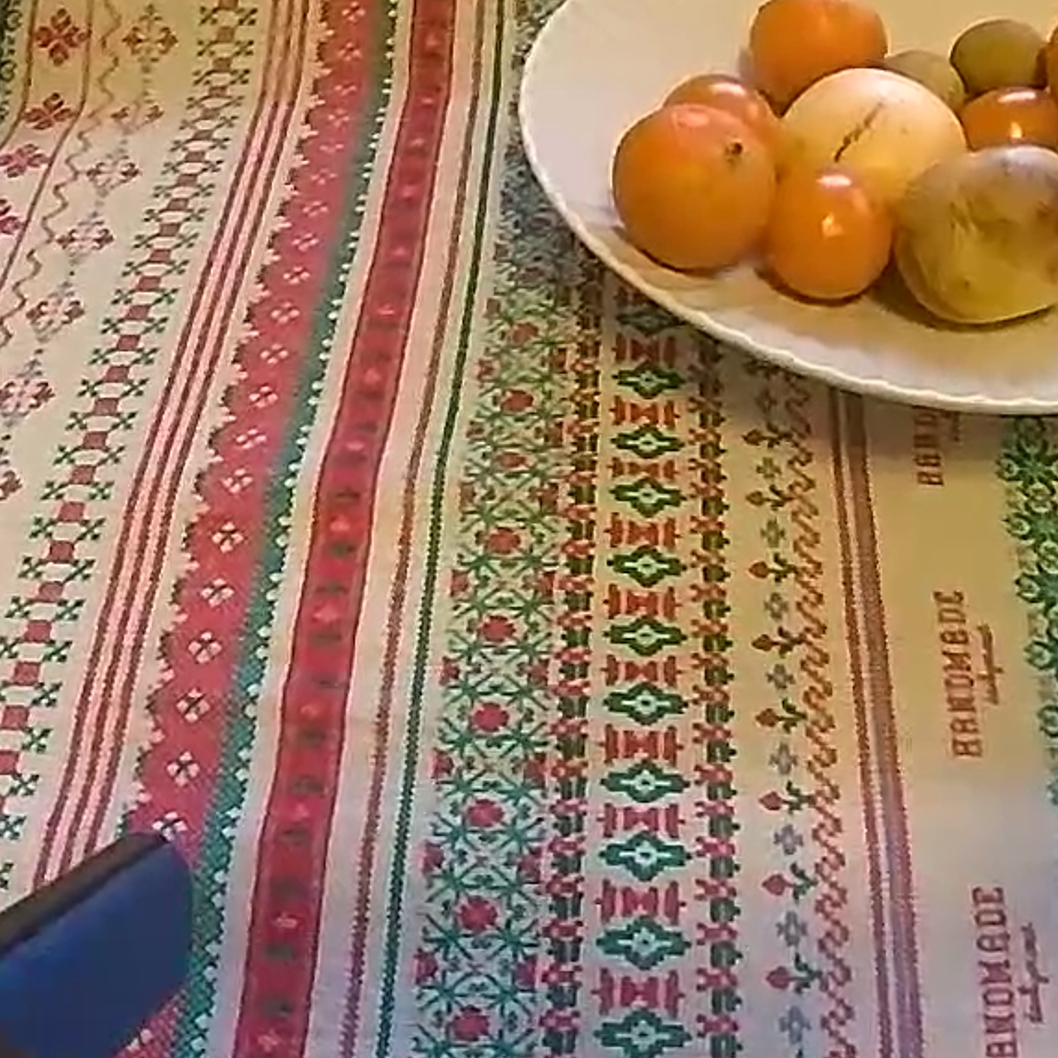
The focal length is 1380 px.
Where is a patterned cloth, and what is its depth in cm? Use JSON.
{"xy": [639, 738], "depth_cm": 28.1}
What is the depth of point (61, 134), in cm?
39.9
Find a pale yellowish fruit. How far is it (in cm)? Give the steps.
Pixel: (999, 228)
Edges: (980, 153), (1013, 318)
Span in the image = √((1013 - 980)² + (318 - 153)²) = 168 px
Real span ≈ 3.9 cm
Distance = focal length × real span / span in the image = 1380 × 3.9 / 168 = 32.0 cm
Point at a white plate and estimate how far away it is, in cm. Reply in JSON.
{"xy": [670, 12], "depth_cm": 38.1}
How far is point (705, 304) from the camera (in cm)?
30.2
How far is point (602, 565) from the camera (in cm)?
30.7
